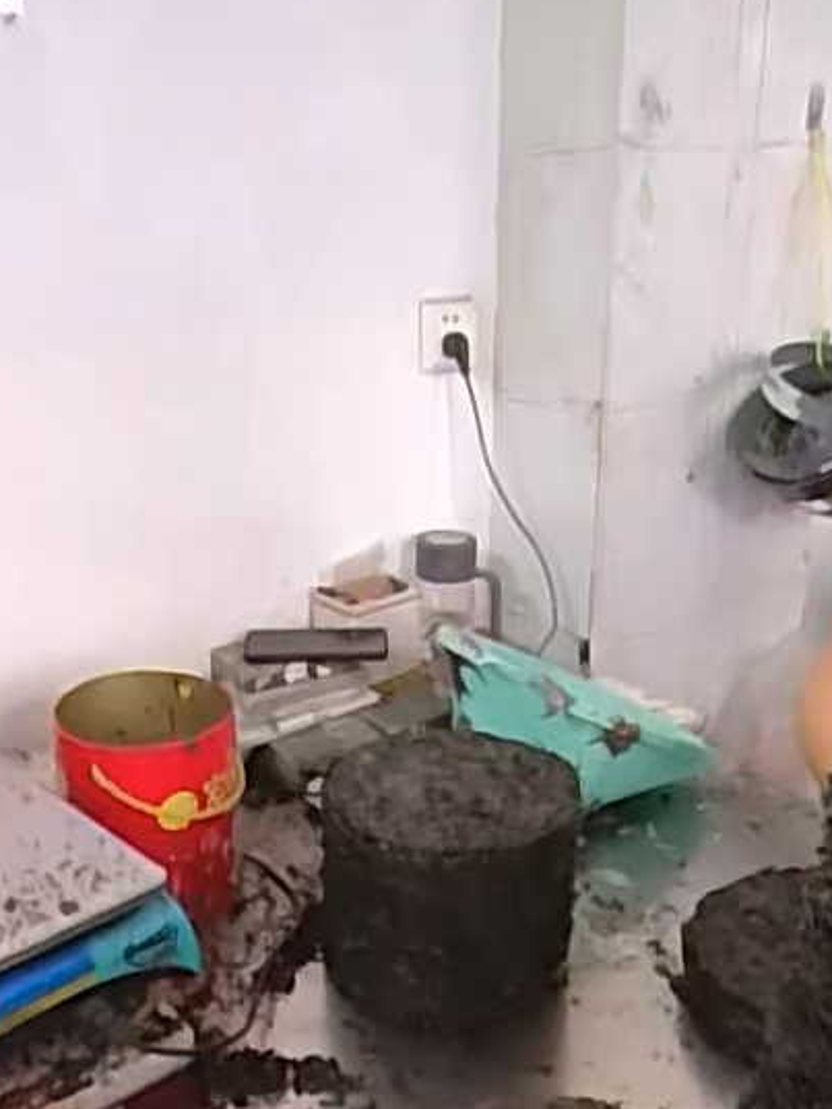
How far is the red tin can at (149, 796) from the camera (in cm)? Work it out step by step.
Edges: (198, 675), (199, 928)
Actual size ≈ 22.8 cm
Size in the image = √((199 - 198)² + (928 - 675)²) = 253 px
Focal length ≈ 1170 px
Distance from the camera = focal length · actual size / size in the image = 1170 · 22.8 / 253 = 105.4 cm
